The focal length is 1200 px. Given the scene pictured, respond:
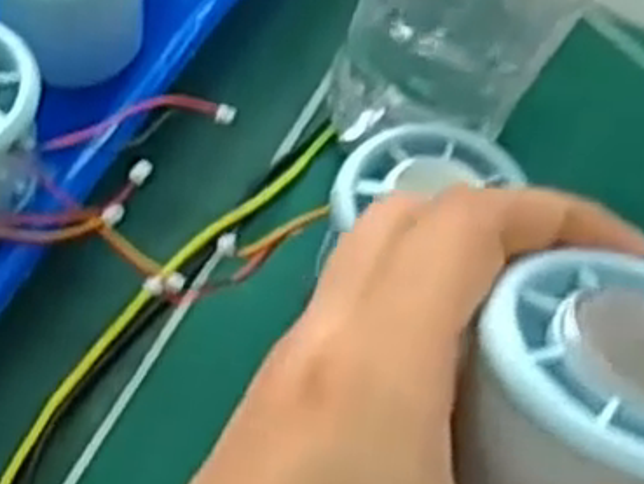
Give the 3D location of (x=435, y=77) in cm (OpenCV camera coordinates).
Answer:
(3.5, -5.2, 38.6)

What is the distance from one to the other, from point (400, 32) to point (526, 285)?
0.165 metres

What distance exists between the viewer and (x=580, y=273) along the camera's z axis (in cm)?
24.7

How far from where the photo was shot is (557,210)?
24.6 centimetres

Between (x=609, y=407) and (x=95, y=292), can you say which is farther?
(x=95, y=292)

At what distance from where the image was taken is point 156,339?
38.5cm

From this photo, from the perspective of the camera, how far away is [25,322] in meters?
0.382

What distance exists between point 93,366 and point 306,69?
0.143 meters

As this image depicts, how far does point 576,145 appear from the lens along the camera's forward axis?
1.448ft

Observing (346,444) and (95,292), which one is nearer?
(346,444)

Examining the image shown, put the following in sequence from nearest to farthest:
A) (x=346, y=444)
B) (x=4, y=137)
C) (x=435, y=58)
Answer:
(x=346, y=444)
(x=4, y=137)
(x=435, y=58)

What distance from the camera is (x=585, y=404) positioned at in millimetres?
220

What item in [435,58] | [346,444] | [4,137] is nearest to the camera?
[346,444]

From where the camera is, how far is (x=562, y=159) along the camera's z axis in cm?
44.2

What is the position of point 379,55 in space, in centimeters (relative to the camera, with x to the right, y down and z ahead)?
(1.8, -6.0, 38.9)

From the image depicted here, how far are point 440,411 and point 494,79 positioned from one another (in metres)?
0.185

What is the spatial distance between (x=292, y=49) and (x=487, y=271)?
0.765 feet

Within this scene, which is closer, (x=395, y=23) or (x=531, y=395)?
(x=531, y=395)

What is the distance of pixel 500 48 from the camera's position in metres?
0.382

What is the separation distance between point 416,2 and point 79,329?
15.1 cm

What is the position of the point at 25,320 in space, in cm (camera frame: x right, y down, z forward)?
(-9.6, 2.6, 38.2)

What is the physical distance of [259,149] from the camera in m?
0.424
